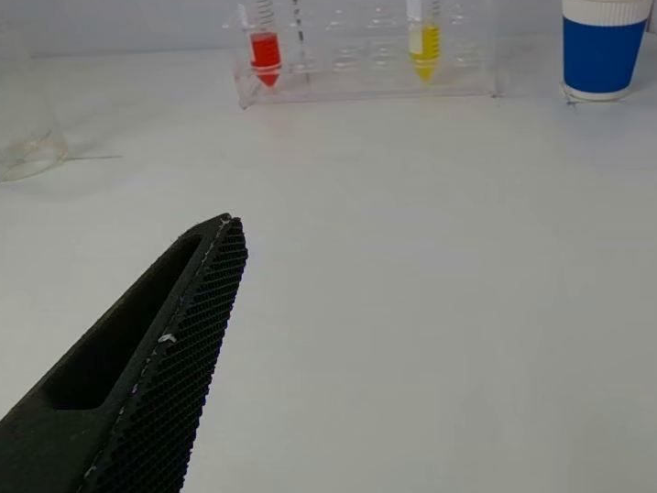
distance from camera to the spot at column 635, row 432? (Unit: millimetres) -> 235 mm
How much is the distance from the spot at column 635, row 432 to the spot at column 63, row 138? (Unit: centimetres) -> 48.4 cm
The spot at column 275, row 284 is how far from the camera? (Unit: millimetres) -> 352 mm
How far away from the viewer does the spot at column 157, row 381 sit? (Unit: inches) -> 3.5 in
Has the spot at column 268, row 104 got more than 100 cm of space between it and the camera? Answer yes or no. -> no
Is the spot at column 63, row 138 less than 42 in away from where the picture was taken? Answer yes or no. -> yes
